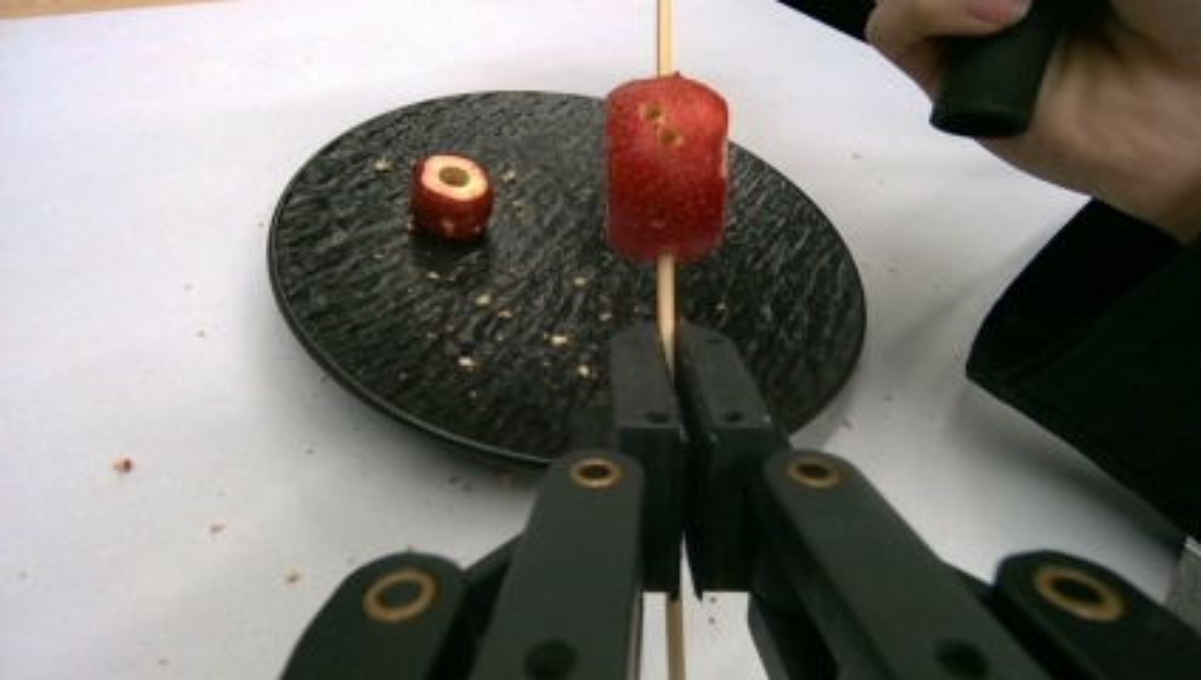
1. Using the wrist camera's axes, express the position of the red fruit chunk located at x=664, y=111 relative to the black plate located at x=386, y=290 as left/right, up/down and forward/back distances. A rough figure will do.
Right 78 mm, then up 18 mm, then back 106 mm.
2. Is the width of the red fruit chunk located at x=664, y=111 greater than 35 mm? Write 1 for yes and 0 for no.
0
